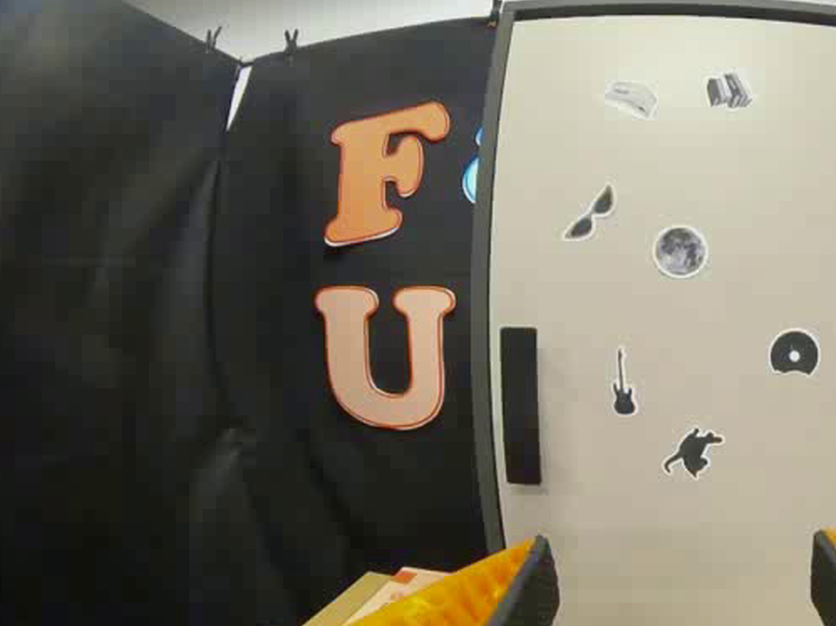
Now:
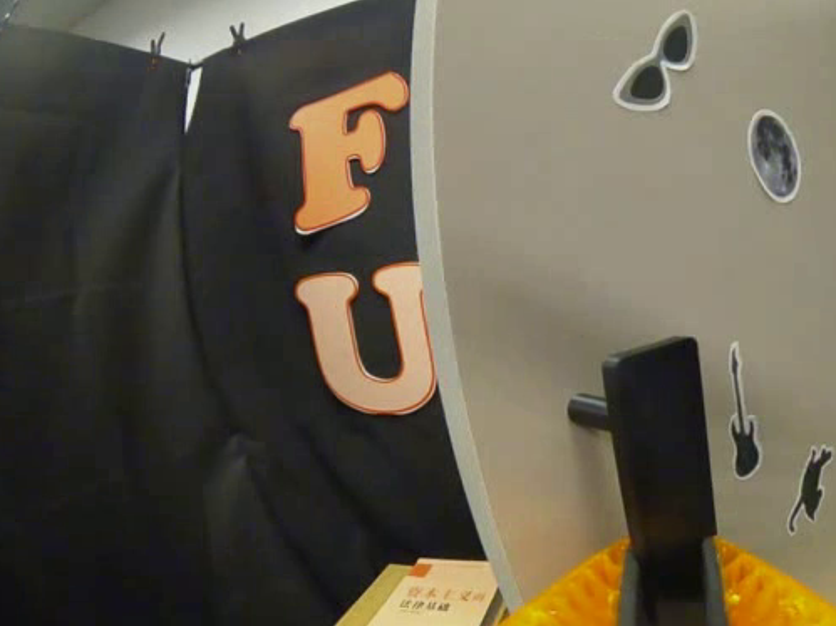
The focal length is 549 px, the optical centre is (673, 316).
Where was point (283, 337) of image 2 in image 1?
[297, 340]
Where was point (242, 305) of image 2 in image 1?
[260, 303]
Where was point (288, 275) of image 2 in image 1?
[311, 282]
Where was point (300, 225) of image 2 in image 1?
[329, 236]
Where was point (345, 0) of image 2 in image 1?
[399, 24]
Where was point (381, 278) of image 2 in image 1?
[402, 298]
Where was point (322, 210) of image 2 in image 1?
[353, 225]
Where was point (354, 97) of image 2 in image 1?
[397, 122]
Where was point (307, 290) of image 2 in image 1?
[327, 299]
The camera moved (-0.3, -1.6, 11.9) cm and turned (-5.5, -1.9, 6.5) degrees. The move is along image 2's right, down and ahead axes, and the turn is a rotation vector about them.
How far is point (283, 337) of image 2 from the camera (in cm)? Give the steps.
In image 1: (297, 340)
Lens distortion: too large to triangulate
Estimated depth ≈ 80.3 cm
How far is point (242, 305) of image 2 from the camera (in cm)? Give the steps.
In image 1: (260, 303)
Lens distortion: too large to triangulate
Estimated depth ≈ 79.2 cm
